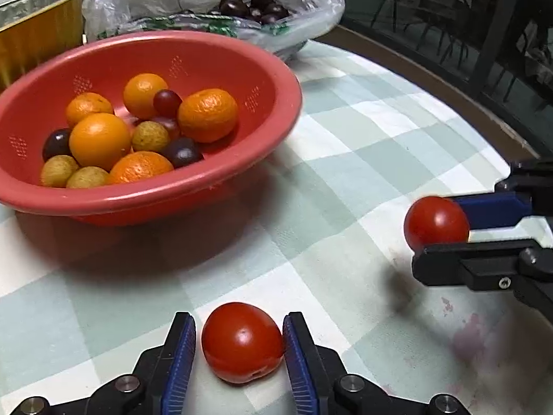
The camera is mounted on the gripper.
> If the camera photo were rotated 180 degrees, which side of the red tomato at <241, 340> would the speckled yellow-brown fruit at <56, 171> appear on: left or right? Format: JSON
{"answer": "right"}
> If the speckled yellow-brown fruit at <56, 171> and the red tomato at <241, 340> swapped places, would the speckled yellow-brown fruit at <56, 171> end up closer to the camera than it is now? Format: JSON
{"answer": "yes"}
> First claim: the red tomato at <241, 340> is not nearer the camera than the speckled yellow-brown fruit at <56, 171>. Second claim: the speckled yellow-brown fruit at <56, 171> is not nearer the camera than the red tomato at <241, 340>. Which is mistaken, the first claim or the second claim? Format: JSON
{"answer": "the first claim"}
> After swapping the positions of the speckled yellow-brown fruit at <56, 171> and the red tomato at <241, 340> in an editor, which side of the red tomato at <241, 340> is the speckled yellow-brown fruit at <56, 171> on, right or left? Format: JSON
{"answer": "right"}
